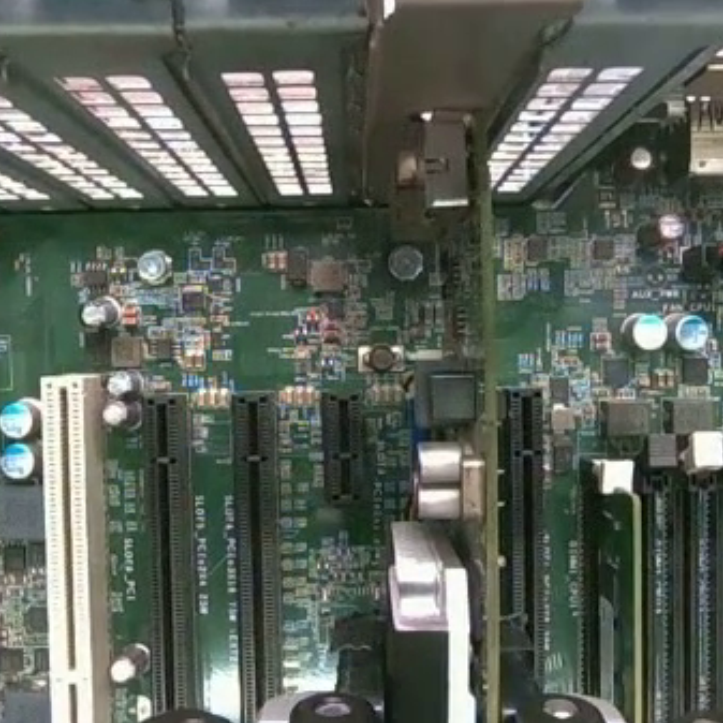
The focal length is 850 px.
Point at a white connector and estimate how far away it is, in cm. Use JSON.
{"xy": [71, 400], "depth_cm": 18.2}
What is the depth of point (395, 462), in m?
0.197
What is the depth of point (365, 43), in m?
0.096
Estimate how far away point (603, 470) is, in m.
0.180
